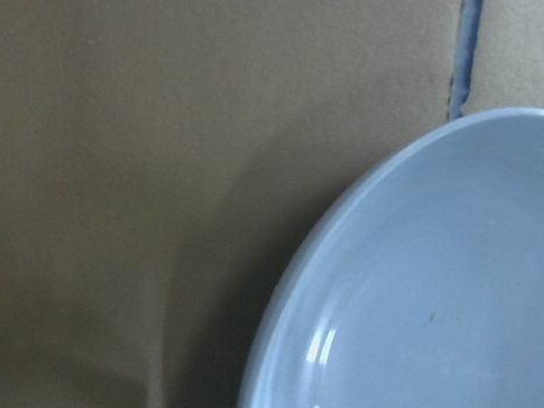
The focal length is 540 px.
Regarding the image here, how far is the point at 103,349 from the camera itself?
15.1 cm

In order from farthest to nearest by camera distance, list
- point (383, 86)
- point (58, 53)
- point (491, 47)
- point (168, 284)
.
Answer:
1. point (491, 47)
2. point (383, 86)
3. point (168, 284)
4. point (58, 53)

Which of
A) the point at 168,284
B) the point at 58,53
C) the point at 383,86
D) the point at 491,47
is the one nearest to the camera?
the point at 58,53

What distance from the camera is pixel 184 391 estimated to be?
165 millimetres

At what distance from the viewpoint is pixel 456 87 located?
0.645ft

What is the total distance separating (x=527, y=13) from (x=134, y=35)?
0.154 meters

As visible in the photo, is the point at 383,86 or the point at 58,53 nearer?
the point at 58,53

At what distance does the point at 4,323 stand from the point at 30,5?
80 mm

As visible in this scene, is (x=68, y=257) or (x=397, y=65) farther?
(x=397, y=65)

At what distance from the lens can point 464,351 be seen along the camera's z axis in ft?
0.703

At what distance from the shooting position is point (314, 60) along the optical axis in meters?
0.168

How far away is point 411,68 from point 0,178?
0.134 meters

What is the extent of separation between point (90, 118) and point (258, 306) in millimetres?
77

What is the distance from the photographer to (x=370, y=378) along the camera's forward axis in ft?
0.631

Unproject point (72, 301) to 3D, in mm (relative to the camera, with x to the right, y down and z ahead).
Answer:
(-53, 26, 145)

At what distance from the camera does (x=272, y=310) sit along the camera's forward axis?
0.149 m

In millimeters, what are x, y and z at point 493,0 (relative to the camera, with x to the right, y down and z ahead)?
(83, -76, 198)

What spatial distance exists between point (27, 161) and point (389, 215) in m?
0.112

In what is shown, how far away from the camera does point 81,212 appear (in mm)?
143

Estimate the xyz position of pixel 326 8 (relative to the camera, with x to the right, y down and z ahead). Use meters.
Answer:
(0.017, -0.062, 0.167)

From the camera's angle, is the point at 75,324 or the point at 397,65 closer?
the point at 75,324

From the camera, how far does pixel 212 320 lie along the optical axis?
0.165 m
